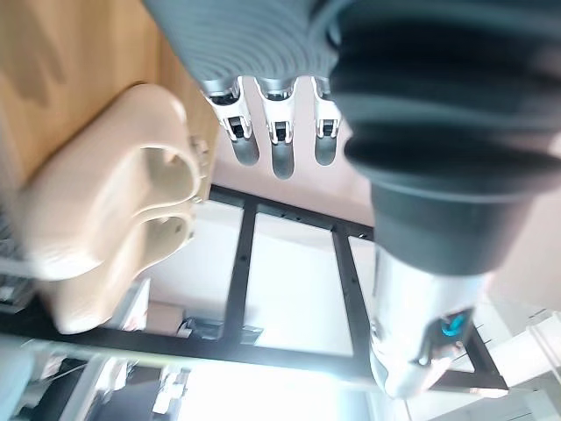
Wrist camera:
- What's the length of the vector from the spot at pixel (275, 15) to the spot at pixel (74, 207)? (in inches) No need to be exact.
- Around 6 inches.
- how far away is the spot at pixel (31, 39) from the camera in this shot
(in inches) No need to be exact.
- Around 5 inches.
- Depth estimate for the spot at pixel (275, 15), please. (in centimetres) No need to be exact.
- Around 6 centimetres.
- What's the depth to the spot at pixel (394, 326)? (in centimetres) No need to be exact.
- Around 7 centimetres.
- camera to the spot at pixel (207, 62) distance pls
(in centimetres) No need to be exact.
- Around 7 centimetres.
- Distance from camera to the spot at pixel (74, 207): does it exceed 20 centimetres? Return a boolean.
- False
